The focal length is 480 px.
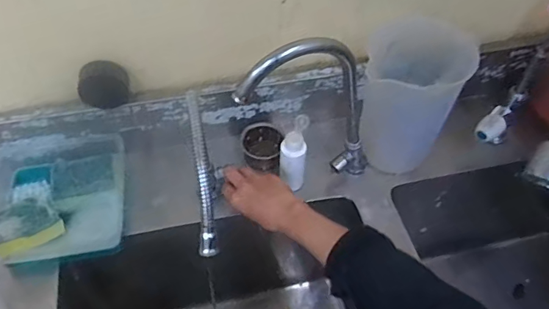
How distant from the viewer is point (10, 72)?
0.70 metres

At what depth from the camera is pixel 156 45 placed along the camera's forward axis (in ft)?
2.38

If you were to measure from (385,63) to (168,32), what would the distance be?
1.143 feet

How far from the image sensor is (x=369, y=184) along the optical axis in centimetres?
79.4

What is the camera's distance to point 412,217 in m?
0.92

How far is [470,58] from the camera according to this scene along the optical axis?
2.330 ft

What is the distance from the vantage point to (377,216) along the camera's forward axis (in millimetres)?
744

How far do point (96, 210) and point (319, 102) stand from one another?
1.299ft

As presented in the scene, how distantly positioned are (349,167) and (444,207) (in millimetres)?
217

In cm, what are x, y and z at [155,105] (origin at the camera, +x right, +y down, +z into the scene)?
(-18.4, -7.5, 74.4)

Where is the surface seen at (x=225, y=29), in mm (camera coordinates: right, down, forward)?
(-75, -191, 732)

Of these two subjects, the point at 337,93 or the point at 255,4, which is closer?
the point at 255,4

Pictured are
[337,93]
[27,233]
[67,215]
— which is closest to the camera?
[27,233]

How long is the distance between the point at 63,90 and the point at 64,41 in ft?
0.27

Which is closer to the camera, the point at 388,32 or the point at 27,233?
the point at 27,233

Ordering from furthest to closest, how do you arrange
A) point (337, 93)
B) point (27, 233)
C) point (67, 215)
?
point (337, 93)
point (67, 215)
point (27, 233)

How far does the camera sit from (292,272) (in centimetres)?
102.0

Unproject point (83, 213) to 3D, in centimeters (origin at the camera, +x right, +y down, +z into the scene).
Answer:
(-28.5, 8.8, 71.6)

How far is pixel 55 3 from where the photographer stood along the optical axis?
66.1 cm

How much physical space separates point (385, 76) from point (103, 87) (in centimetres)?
44.3

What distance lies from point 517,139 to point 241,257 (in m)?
0.57

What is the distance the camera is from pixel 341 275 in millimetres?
517
